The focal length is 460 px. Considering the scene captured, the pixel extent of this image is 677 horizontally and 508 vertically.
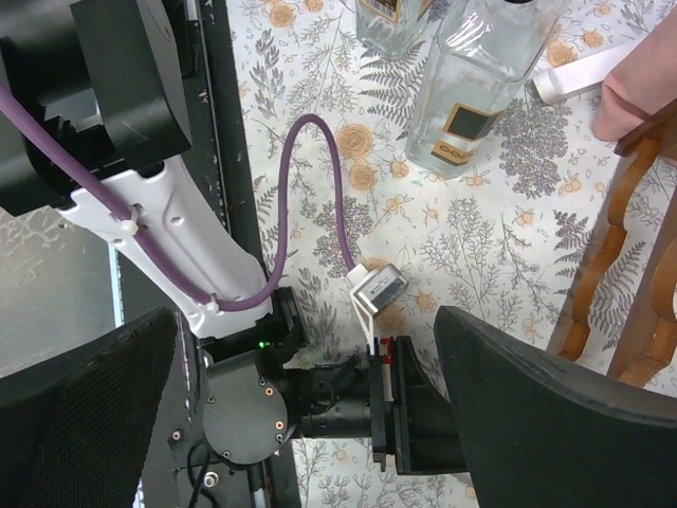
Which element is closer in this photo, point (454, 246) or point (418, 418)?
point (418, 418)

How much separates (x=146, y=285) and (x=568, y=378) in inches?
17.63

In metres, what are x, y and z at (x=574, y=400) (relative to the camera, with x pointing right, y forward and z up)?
(0.038, 0.076, -0.024)

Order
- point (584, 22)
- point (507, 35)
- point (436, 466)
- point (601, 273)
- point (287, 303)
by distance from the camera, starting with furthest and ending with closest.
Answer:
point (584, 22)
point (601, 273)
point (287, 303)
point (436, 466)
point (507, 35)

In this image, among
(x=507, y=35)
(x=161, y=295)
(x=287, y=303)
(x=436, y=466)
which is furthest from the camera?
(x=161, y=295)

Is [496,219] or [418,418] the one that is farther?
[496,219]

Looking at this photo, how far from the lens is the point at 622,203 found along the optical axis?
448mm

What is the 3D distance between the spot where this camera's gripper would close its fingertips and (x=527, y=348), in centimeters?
6.8

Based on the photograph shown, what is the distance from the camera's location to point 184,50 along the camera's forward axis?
509 mm

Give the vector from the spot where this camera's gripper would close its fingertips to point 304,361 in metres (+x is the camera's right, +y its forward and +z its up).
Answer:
(-0.024, 0.302, -0.086)

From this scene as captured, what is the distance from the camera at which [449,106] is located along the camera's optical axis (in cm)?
35.2

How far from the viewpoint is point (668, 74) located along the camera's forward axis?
1.260 feet

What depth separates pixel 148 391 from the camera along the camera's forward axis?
4.75 inches

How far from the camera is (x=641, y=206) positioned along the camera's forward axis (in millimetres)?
471

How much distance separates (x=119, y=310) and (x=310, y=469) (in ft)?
0.82

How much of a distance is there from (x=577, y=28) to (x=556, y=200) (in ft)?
0.64

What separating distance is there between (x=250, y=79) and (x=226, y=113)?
1.85 inches

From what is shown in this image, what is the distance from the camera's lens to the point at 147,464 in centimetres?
43.0

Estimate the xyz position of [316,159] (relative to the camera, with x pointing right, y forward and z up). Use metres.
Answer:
(-0.024, 0.489, 0.101)

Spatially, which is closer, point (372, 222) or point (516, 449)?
point (516, 449)

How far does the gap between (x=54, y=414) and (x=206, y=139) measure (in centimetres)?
45.8

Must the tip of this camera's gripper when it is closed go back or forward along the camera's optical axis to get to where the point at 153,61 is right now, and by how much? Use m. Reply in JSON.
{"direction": "forward", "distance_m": 0.038}

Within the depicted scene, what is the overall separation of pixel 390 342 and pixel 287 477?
0.601ft

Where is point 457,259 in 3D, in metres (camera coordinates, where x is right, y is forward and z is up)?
(0.118, 0.466, -0.006)

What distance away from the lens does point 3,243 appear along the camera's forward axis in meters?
0.48

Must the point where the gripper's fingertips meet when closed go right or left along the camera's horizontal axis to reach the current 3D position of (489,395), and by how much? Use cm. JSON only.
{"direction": "right", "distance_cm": 4.6}

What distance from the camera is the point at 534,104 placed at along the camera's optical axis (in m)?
0.49
